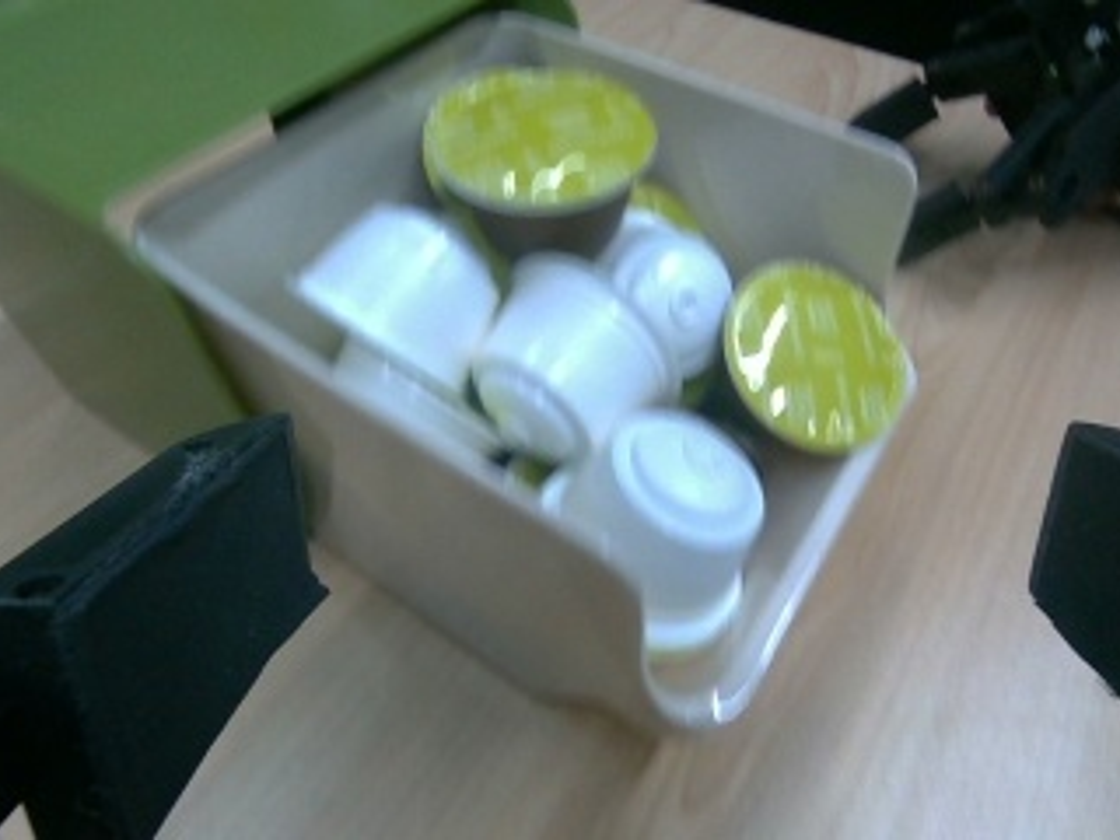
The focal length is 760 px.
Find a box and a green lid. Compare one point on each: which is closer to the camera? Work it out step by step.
Box: pixel (446, 533), depth ~ 15.6 cm
Green lid: pixel (813, 348), depth ~ 19.8 cm
Comparison: 15.6 < 19.8
Answer: box
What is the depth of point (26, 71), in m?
0.185
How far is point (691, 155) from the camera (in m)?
0.216
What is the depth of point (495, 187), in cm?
16.7
